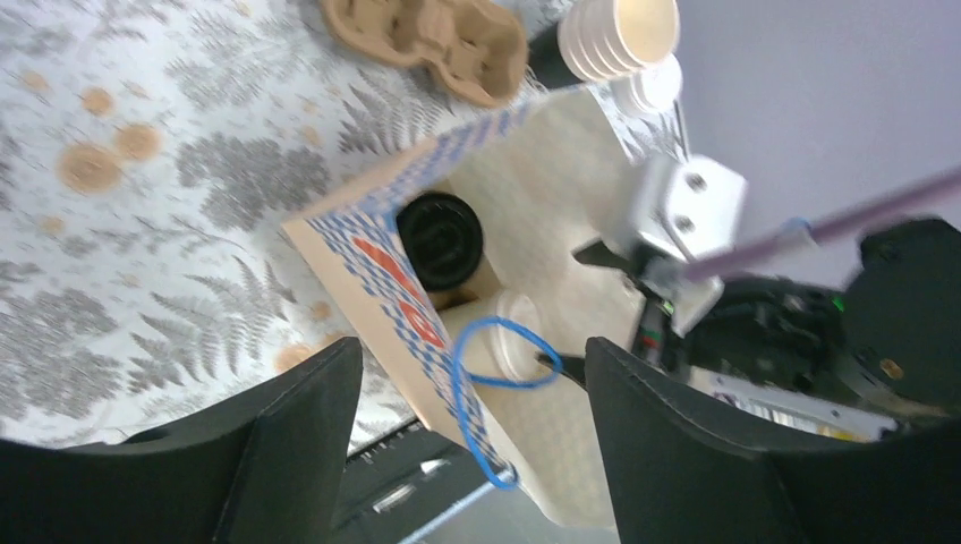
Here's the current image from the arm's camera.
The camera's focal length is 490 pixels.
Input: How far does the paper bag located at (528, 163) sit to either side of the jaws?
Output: Right 3.7cm.
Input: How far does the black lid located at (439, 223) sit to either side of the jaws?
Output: Left 3.5cm.
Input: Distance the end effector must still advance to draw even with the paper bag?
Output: 23.0cm.
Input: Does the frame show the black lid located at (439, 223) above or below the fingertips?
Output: Above.
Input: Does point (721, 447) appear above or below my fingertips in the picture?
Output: Below.
